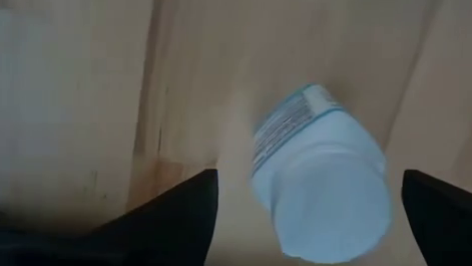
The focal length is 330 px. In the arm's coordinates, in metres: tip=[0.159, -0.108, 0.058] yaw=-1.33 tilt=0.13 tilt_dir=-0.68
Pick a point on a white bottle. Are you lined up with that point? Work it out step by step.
White bottle: pixel (319, 158)
Where the gripper would land: (314, 186)
Offset right in the picture ≈ 0.000 m
Offset up in the picture ≈ 0.010 m
Picture right, in the arm's axes = (cos(yaw), sin(yaw)) = (cos(-1.33), sin(-1.33)) = (0.238, -0.971)
Picture up, in the arm's axes = (-sin(yaw), cos(yaw)) = (0.971, 0.238)
Move = offset right · picture right + offset up · picture up = 0.000 · (0.238, -0.971) + 0.010 · (0.971, 0.238) = (0.010, 0.002) m
New position = tip + move = (0.159, -0.108) + (0.010, 0.002) = (0.169, -0.106) m
Distance to move = √(0.010² + 0.002²) = 0.010 m
Lined up (within 0.02 m)? 0.010 < 0.02, so yes
